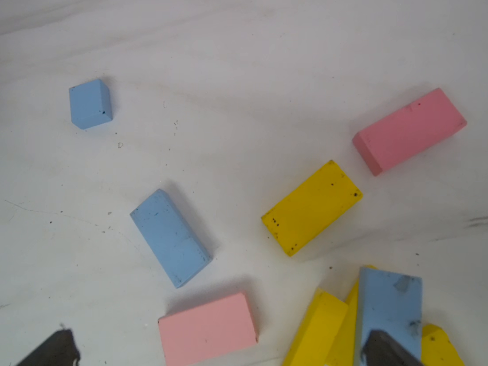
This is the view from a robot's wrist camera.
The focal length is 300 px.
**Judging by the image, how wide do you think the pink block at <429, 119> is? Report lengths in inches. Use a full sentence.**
The breadth of the pink block at <429, 119> is about 1.2 inches.

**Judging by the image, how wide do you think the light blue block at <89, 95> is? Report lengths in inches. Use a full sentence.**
The breadth of the light blue block at <89, 95> is about 1.3 inches.

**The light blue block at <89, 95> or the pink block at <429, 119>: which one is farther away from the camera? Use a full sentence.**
Checking the light blue block at <89, 95> against the pink block at <429, 119>, the farther from the camera turns out to be the light blue block.

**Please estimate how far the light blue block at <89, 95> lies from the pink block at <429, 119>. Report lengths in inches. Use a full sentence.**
The distance of the light blue block at <89, 95> from the pink block at <429, 119> is about 9.9 inches.

